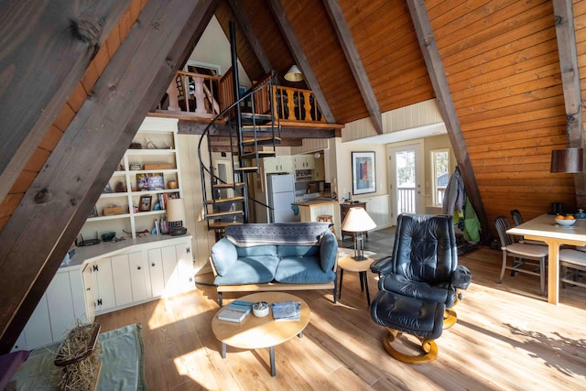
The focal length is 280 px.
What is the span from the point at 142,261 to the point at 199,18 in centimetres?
295

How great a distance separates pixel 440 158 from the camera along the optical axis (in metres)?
6.14

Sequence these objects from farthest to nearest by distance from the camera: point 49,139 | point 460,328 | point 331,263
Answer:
point 331,263, point 460,328, point 49,139

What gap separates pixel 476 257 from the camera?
4.53 m

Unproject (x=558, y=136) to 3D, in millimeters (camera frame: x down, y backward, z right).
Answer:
(-697, -3285, 3155)

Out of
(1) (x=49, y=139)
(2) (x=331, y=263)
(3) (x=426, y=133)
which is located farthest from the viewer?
(3) (x=426, y=133)

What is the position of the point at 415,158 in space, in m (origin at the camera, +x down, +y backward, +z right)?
(-0.87, -6.54, 2.90)

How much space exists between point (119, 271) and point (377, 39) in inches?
184

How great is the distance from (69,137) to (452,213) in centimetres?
509

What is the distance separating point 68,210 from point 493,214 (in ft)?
18.6

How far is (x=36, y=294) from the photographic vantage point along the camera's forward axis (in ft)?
7.43

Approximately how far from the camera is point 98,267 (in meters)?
3.32

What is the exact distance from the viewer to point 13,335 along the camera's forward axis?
2.31 m

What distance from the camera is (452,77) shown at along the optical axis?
356cm

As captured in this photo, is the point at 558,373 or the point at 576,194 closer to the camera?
the point at 558,373

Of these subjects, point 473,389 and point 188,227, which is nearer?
point 473,389

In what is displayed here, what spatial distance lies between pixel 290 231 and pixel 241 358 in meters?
1.67

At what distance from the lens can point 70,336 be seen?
1850mm

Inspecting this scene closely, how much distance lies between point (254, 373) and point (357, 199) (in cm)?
484

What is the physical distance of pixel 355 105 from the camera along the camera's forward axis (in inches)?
207

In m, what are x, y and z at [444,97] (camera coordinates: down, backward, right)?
(-1.32, -3.72, 2.04)

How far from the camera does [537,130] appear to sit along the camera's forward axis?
3.38 m
